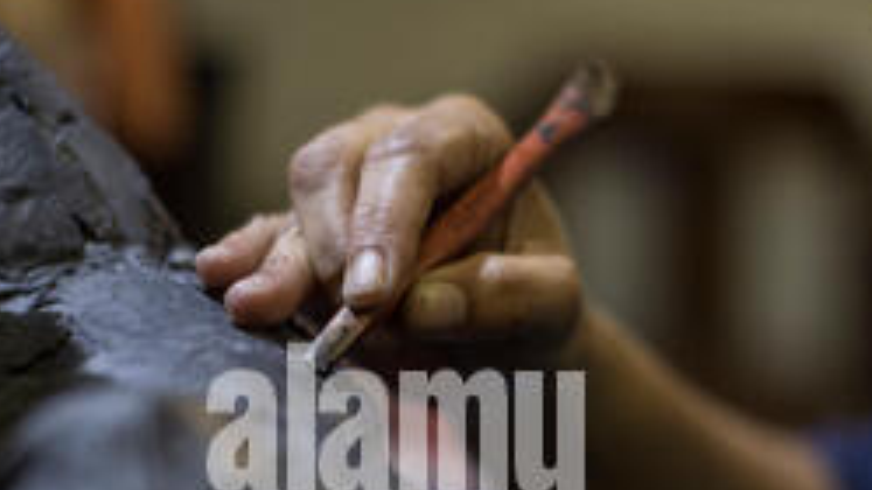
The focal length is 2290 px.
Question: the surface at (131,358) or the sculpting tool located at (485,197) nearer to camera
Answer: The nearer one is the surface at (131,358).

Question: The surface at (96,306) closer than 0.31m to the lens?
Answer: No.

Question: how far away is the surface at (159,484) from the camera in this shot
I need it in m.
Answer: Looks like 0.556m.

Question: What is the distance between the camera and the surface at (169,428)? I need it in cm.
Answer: Roughly 56.5cm.

